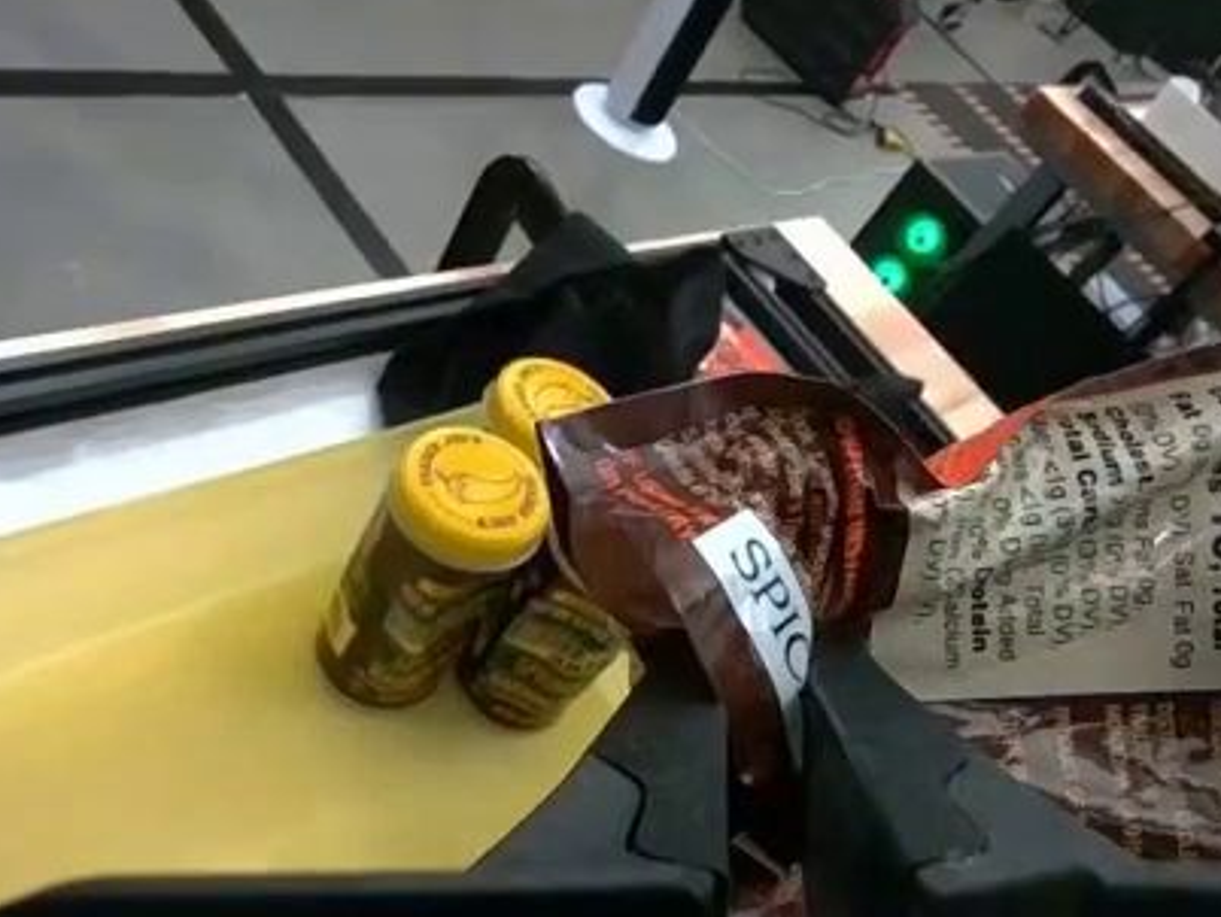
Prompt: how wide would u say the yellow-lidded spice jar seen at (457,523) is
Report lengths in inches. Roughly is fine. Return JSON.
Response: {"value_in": 2}

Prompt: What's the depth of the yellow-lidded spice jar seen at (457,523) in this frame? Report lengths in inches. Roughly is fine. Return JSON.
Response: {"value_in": 11}

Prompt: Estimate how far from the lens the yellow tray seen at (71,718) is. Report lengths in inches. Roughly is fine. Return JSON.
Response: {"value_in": 12}

